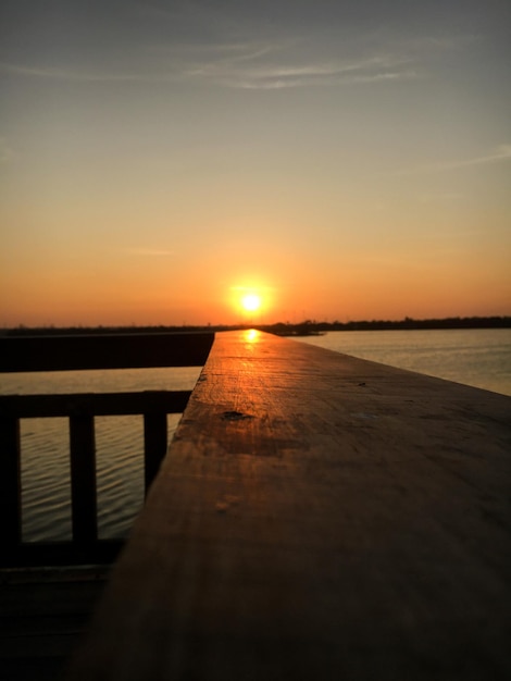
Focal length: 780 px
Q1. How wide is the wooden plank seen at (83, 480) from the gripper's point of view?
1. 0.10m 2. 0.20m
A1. 1

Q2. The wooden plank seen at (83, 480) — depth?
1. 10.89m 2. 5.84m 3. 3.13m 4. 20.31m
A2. 3

